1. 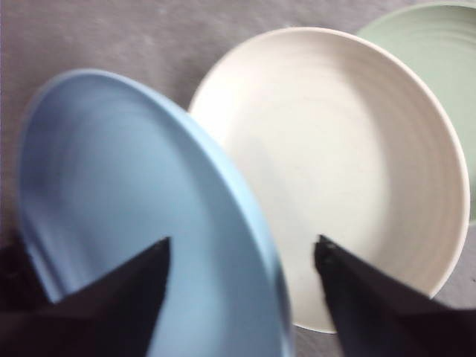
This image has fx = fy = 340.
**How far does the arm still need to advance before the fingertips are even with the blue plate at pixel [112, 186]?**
6.2 centimeters

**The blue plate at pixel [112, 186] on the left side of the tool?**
yep

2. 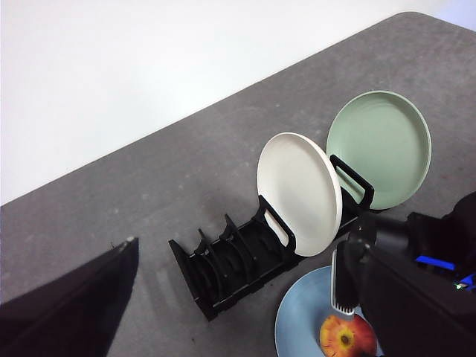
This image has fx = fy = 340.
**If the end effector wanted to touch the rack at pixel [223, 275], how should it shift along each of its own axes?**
3.3 centimeters to the left; 26.8 centimeters down; 34.4 centimeters forward

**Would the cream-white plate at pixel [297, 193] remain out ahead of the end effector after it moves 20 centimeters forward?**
yep

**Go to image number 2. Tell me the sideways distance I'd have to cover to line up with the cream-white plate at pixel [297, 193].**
9.0 centimeters to the right

